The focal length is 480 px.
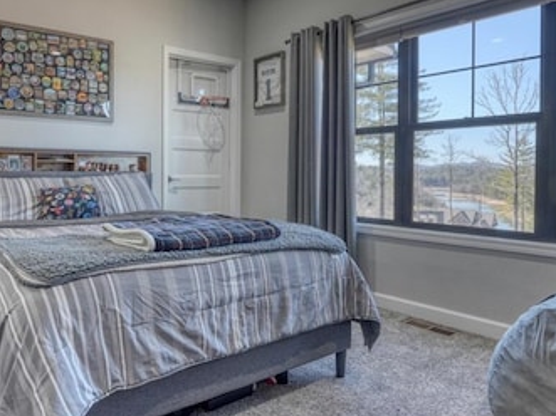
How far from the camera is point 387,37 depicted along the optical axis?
3.52 metres

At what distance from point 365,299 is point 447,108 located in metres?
1.68

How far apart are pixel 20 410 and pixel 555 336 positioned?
178cm

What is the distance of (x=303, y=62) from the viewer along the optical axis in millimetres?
3902

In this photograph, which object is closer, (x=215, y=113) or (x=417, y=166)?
(x=417, y=166)

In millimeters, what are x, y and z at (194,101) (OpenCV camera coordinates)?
(-795, -996, 4329)

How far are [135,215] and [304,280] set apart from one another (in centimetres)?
133

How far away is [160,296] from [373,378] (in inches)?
52.1

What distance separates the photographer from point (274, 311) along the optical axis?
2.00m

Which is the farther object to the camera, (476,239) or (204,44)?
(204,44)

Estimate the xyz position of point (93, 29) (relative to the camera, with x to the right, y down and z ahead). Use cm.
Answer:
(-146, -141, 353)

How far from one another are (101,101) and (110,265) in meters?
2.48

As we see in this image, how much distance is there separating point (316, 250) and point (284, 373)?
0.62 m

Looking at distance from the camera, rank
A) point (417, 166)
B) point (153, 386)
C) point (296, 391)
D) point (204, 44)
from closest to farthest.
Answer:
point (153, 386)
point (296, 391)
point (417, 166)
point (204, 44)

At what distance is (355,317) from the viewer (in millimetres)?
2352

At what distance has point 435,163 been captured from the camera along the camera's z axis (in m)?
3.48

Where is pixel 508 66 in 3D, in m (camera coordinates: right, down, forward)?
(1.38, -0.88, 3.11)

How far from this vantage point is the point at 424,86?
3506 mm

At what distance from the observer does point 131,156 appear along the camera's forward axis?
3.81m

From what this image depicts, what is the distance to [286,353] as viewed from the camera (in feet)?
7.05

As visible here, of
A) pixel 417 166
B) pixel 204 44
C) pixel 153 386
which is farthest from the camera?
pixel 204 44

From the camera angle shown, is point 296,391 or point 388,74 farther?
point 388,74

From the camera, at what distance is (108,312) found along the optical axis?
4.83 ft
